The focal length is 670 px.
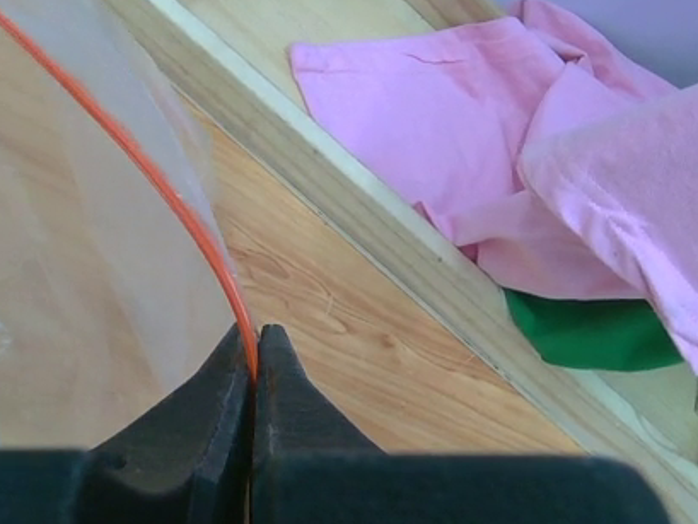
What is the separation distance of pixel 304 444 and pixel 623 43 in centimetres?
64.0

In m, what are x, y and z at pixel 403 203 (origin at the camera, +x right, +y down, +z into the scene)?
(0.033, -0.037, 0.422)

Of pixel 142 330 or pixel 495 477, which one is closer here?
pixel 495 477

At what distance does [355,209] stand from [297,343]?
94mm

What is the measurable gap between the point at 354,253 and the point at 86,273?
0.586 feet

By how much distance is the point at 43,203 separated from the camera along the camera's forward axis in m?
0.362

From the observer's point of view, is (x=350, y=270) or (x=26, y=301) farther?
(x=350, y=270)

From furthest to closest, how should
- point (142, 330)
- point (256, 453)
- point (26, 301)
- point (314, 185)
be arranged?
1. point (314, 185)
2. point (142, 330)
3. point (26, 301)
4. point (256, 453)

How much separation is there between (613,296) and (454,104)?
0.817 ft

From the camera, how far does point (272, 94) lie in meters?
0.404

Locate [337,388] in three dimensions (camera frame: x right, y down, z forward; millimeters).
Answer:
(-8, 79, 417)

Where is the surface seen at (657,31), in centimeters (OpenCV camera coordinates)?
(27.1, -20.3, 60.6)

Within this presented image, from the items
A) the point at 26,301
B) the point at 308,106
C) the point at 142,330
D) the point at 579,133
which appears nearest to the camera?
the point at 579,133

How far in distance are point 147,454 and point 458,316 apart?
1.285 ft

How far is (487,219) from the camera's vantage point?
0.398 meters

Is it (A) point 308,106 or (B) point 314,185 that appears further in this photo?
(A) point 308,106

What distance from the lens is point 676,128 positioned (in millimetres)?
242

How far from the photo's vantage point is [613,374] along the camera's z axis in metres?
0.511

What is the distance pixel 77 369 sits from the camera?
1.125ft

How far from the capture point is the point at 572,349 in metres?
0.390

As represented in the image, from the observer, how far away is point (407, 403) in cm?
43.7

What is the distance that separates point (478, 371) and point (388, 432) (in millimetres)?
88

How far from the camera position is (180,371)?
369 millimetres
